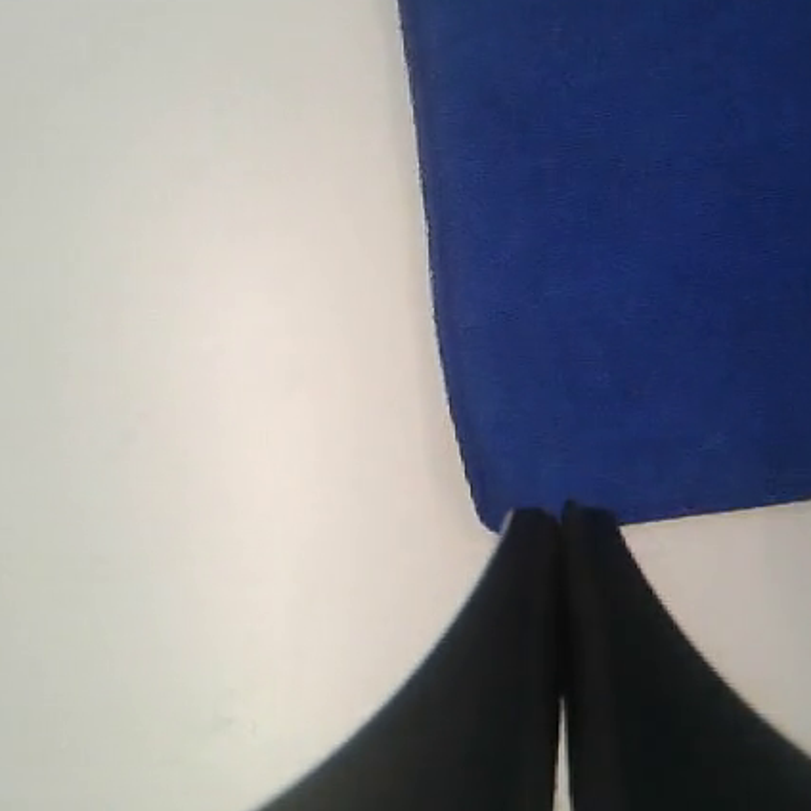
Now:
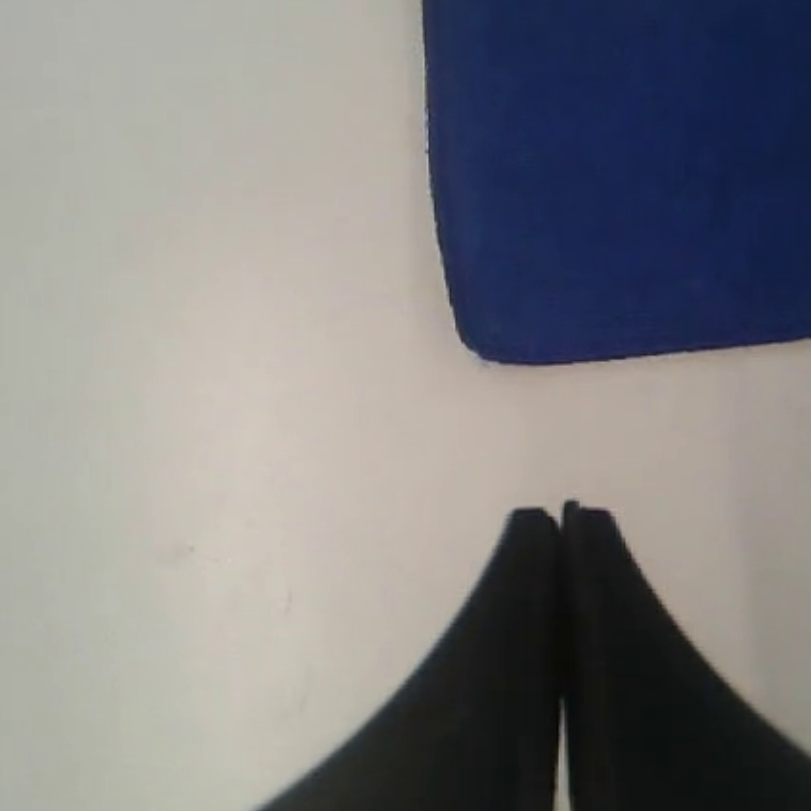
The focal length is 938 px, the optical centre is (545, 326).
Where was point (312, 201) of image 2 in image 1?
[320, 368]
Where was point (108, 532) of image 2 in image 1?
[147, 716]
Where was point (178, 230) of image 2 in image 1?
[186, 404]
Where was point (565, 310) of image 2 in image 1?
[583, 478]
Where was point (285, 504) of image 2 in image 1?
[317, 681]
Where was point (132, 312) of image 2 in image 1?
[148, 492]
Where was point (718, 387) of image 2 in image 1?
[739, 548]
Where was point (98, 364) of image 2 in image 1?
[119, 547]
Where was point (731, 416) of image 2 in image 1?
[753, 577]
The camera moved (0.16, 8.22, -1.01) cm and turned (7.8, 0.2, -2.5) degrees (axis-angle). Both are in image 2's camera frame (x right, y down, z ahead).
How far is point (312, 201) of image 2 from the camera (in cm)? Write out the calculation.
Same point in image 1: (320, 368)
Lens distortion: small
Corrected for the turn = (320, 368) rotated by (-7.8, -0.2, 2.5) degrees = (309, 487)
Disparity in y = 487 - 201 = 286 px
Pixels from centre = 487 - 326 = 161 px
Depth = (focal length * move down - pixels from centre * move ahead) / disparity = (938 * 8.22 - 161 * (-1.01)) / 286 = (7710.36 - (-162.61)) / 286 = 7872.97 / 286 = 27.5 cm
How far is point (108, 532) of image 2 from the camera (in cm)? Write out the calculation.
Same point in image 1: (147, 716)
Lens distortion: small
Corrected for the turn = (147, 716) rotated by (-7.8, -0.2, 2.5) degrees = (95, 857)
Disparity in y = 857 - 532 = 325 px
Pixels from centre = 857 - 326 = 531 px
Depth = (focal length * move down - pixels from centre * move ahead) / disparity = (938 * 8.22 - 531 * (-1.01)) / 325 = (7710.36 - (-536.31)) / 325 = 8246.67 / 325 = 25.4 cm
